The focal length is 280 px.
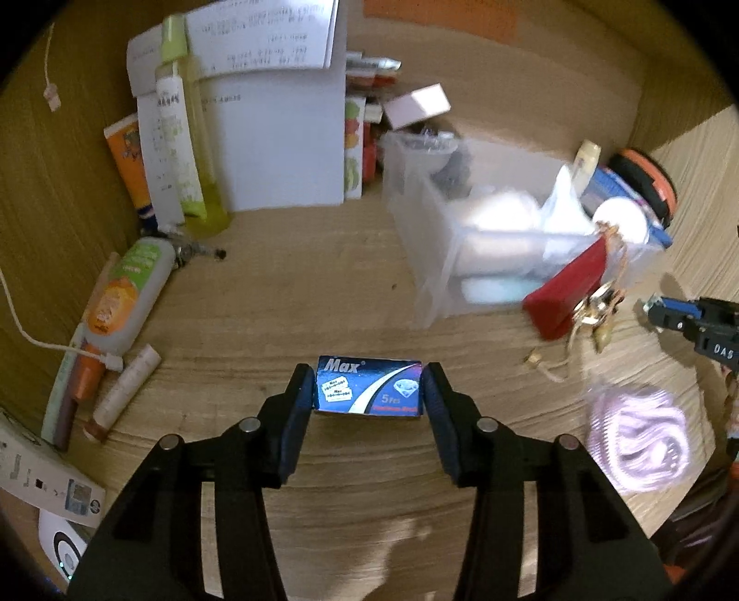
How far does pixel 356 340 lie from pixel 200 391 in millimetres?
102

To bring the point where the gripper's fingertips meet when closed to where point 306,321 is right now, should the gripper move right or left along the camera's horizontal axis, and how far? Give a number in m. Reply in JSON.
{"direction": "left", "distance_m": 0.041}

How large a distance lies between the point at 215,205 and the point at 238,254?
0.06 meters

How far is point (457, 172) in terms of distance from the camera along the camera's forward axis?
26.1 cm

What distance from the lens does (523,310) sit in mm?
196

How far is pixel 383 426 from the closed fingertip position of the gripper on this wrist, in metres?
0.03

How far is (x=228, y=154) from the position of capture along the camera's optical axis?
0.725 ft

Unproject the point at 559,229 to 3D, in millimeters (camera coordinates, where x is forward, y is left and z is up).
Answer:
(185, -150, 56)

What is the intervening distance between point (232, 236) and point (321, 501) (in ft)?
0.74

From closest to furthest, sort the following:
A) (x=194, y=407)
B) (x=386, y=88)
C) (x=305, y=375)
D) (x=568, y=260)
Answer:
(x=305, y=375), (x=194, y=407), (x=568, y=260), (x=386, y=88)

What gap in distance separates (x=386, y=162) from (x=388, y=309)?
148 mm

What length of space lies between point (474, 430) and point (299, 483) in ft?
0.31

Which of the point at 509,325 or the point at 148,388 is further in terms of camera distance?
the point at 509,325

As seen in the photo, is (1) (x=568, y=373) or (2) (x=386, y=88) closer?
(1) (x=568, y=373)

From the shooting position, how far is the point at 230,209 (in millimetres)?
264

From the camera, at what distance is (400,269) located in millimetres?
217

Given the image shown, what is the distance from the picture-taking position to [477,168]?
0.26 m

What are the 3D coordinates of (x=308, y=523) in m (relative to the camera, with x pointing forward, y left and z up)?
(0.102, 0.029, -0.106)

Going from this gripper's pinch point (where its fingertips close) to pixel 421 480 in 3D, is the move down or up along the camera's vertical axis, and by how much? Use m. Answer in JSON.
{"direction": "down", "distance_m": 0.055}

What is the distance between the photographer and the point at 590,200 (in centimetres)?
30.3

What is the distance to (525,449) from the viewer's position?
0.215ft

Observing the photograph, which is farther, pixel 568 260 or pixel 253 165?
pixel 253 165

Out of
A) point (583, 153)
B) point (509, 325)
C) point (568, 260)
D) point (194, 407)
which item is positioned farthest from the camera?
point (583, 153)

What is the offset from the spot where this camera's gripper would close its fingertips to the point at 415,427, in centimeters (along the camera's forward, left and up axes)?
(0.8, -2.4, -3.3)

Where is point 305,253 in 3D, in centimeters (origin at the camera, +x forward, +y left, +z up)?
(22.5, 5.2, 3.8)

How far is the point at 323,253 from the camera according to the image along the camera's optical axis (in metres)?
0.23

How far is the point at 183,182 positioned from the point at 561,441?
29.0 centimetres
